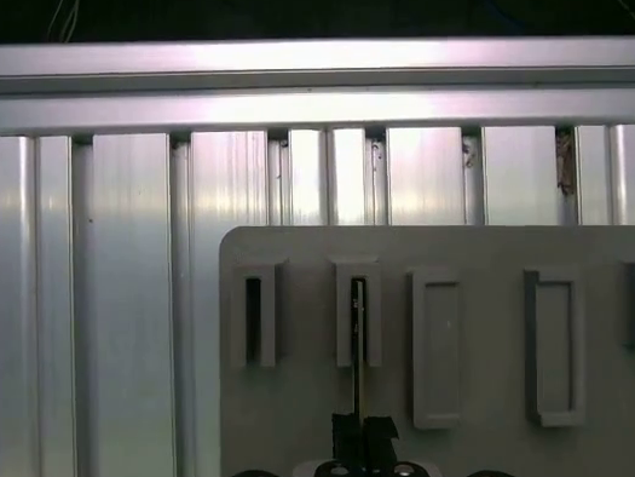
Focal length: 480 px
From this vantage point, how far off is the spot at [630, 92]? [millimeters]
Looks like 198 millimetres.

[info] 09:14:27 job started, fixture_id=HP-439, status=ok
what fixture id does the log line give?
HP-439

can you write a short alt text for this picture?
a gripper reaches over a grey board with raised slots, which sits on a slotted metal surface.

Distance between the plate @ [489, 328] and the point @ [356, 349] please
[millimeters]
About 55 millimetres apart.

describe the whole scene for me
a grey board with raised rectangular slots lies on a shiny, grooved metal surface. a dark gripper comes in from the bottom edge, lined up with one of the slots. the background past the metal edge at the top is dark.

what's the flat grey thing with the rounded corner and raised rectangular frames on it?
it looks like a grey board or fixture with slots for holding parts.

